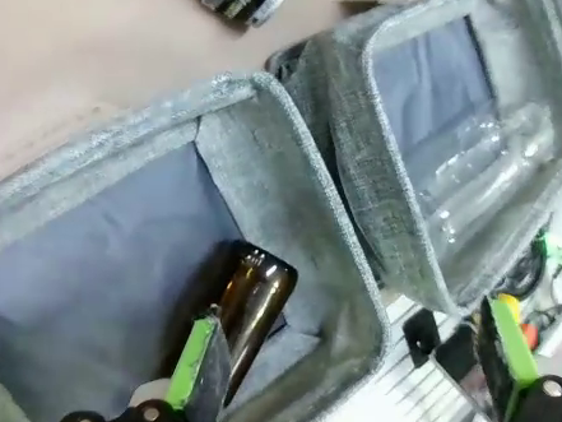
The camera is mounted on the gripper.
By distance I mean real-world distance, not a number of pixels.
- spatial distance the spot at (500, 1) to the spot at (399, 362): 19.1 inches
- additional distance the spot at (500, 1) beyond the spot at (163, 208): 4.2 inches
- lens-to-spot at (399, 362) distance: 24.5 inches
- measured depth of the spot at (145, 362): 12.1 inches
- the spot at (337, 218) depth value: 11.3 inches
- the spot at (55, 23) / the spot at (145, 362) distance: 9.6 inches
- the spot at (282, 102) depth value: 10.4 inches
